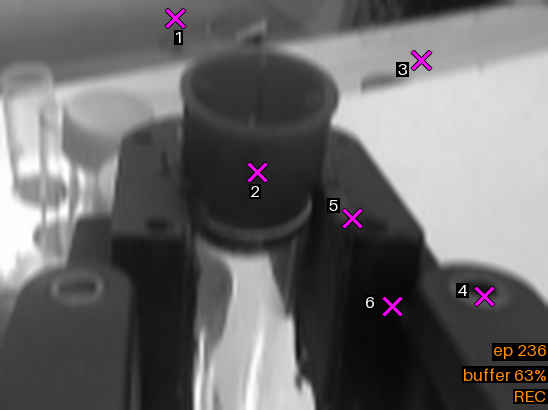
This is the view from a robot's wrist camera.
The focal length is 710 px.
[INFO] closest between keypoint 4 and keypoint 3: keypoint 4
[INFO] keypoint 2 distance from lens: 8.9 cm
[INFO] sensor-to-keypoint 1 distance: 209.2 cm
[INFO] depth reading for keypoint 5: 8.6 cm
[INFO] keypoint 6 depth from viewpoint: 8.6 cm
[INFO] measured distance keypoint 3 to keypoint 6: 48.1 cm
